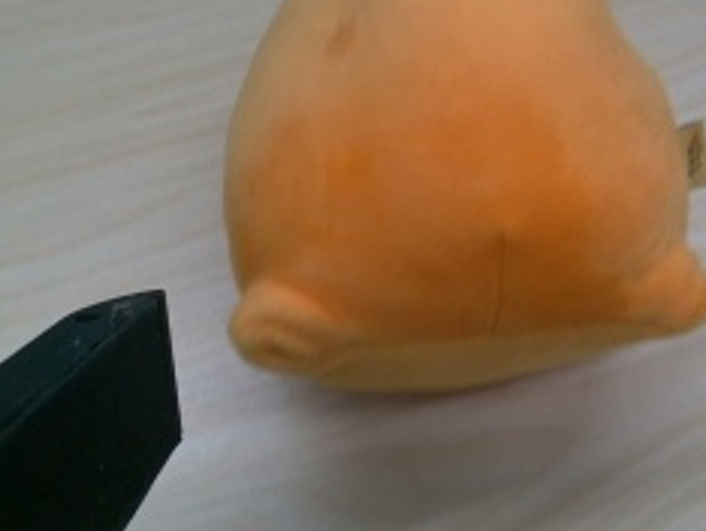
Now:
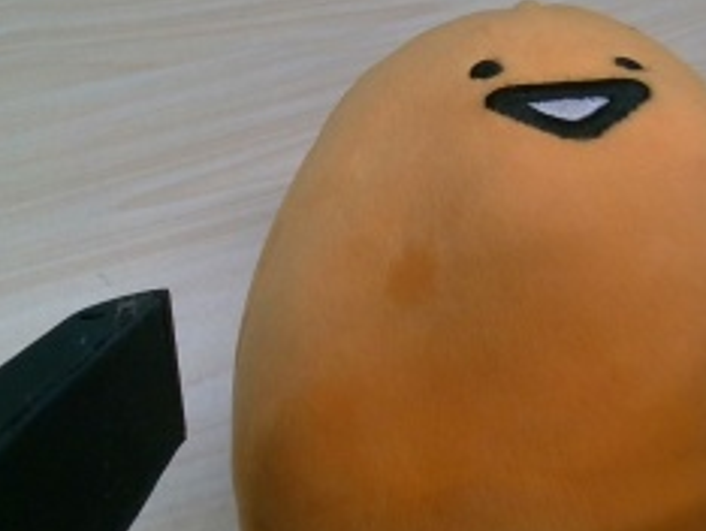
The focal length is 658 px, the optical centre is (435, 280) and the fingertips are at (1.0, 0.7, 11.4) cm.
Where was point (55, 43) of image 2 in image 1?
[80, 2]
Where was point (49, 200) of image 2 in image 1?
[80, 113]
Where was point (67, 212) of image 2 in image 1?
[95, 121]
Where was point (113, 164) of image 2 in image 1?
[130, 86]
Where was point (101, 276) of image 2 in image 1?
[124, 164]
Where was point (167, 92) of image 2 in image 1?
[172, 33]
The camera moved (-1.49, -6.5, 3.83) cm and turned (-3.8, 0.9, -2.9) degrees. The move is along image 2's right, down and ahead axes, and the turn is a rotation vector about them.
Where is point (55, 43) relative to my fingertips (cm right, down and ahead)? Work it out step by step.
In image 1: (80, 2)
Lens distortion: small
With the camera's turn undone = (80, 2) rotated by (3.8, -0.9, 2.9) degrees = (71, -73)
Disparity in y = -73 - 43 = -116 px
Pixels from centre = -73 - 280 = -353 px
Depth = (focal length · move down - pixels from centre · move ahead) / disparity = (658 · (-6.5) - (-353) · 3.83) / (-116) = (-4277 - (-1351.99)) / (-116) = -2925.01 / (-116) = 25.2 cm
Right of the camera ≈ -14.7 cm
Down from the camera ≈ -9.2 cm
From the fingertips = (right, down, depth) - fingertips = (-14.7, -9.2, 25.2) - (1.0, 0.7, 11.4) = (-15.7, -9.9, 13.8) cm
Between the fingers? no
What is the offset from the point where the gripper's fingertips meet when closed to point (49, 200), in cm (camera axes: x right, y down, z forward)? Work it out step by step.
In image 1: (80, 113)
Lens distortion: small
With the camera's turn undone = (80, 113) rotated by (3.8, -0.9, 2.9) degrees = (69, 45)
Disparity in y = 45 - 200 = -155 px
Pixels from centre = 45 - 280 = -235 px
Depth = (focal length · move down - pixels from centre · move ahead) / disparity = (658 · (-6.5) - (-235) · 3.83) / (-155) = (-4277 - (-900.05)) / (-155) = -3376.95 / (-155) = 21.8 cm
Right of the camera = (x - centre x) · depth / focal length = (49 - 435) · 21.8 / 658 = -12.8 cm
Down from the camera = (y - centre y) · depth / focal length = (200 - 280) · 21.8 / 658 = -2.7 cm
From the fingertips = (right, down, depth) - fingertips = (-12.8, -2.7, 21.8) - (1.0, 0.7, 11.4) = (-13.8, -3.4, 10.4) cm
Between the fingers? no
